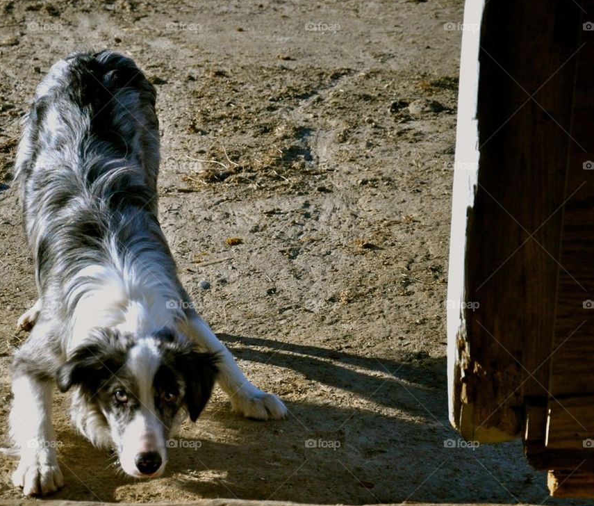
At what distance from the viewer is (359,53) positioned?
9.30m

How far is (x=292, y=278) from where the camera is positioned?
588 cm

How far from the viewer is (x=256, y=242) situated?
20.6 ft

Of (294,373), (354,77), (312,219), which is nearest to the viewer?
(294,373)

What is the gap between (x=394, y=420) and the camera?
4.59 meters

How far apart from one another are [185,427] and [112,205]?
46.6 inches

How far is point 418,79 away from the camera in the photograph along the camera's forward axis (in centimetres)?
877

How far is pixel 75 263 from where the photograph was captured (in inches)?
171

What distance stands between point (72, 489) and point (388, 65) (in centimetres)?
623

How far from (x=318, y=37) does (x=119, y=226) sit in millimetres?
5716

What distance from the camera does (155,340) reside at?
12.5ft

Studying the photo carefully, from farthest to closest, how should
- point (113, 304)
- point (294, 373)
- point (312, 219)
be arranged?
point (312, 219) > point (294, 373) > point (113, 304)

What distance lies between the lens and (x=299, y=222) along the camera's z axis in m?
6.51

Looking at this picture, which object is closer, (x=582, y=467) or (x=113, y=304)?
(x=582, y=467)

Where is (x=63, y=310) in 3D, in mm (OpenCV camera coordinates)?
(-1101, 270, 4273)

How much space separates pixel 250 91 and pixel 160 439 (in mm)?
5307

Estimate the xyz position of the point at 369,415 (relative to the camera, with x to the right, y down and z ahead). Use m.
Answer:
(0.37, 0.83, 4.62)

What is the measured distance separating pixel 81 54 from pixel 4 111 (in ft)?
8.60

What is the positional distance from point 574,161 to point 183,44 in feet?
26.8

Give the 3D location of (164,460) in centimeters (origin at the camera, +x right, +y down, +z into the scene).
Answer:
(-53, 82, 360)

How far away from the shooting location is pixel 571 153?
1610 mm

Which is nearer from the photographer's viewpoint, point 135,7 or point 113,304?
point 113,304

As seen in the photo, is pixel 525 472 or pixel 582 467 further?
pixel 525 472
